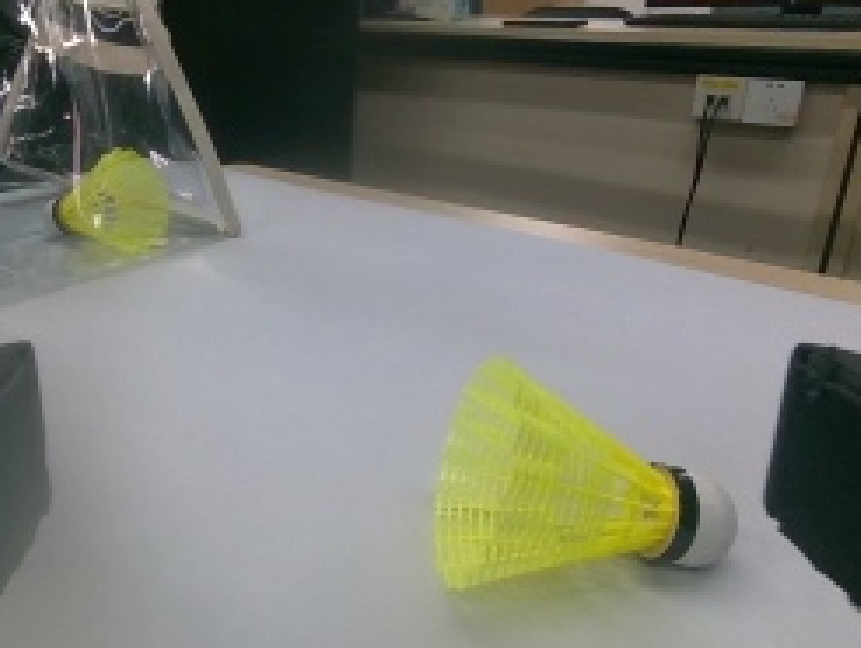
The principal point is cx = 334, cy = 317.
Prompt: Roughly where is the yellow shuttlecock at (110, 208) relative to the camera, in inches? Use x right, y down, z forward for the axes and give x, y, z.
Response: -5.5, -2.7, 18.6

